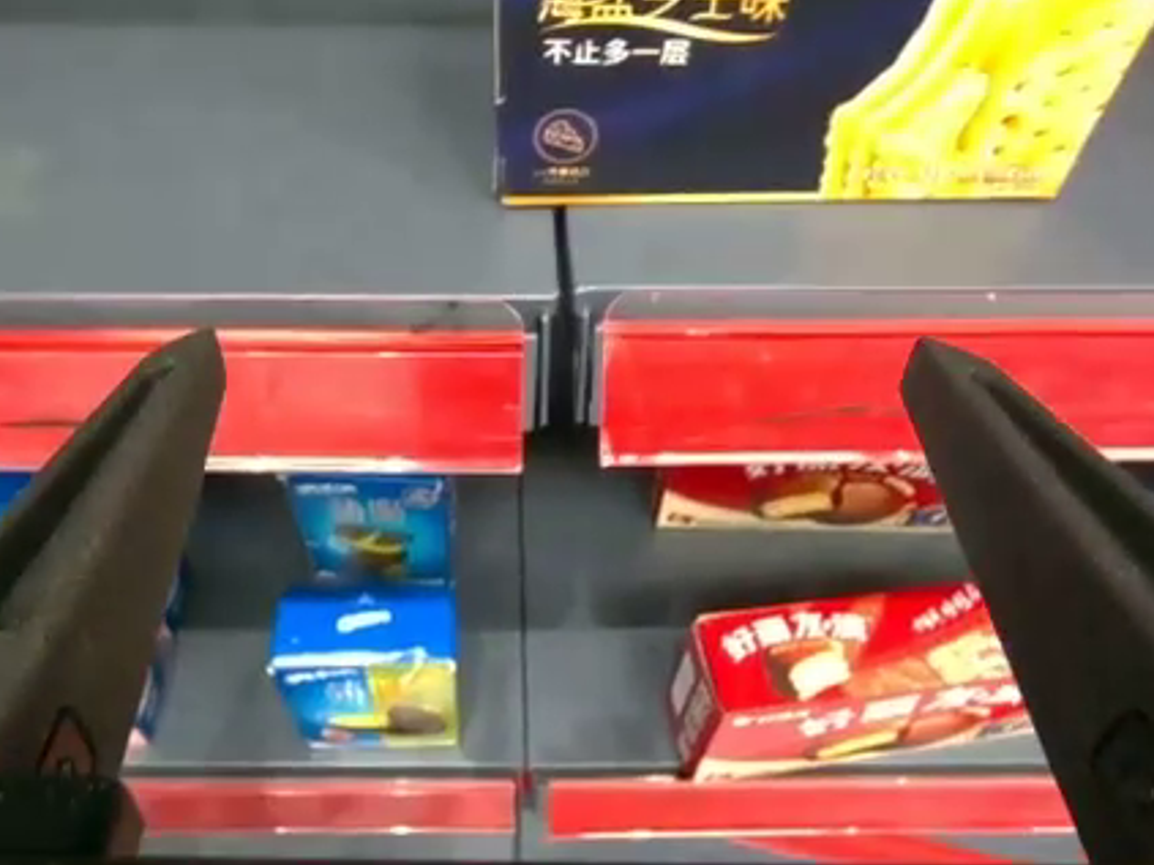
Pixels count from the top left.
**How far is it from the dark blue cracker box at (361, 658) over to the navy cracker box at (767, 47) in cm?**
36.3

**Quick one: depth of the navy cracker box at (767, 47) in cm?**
21.6

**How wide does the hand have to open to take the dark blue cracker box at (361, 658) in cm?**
9.8

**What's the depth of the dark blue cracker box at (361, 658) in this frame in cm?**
46.5

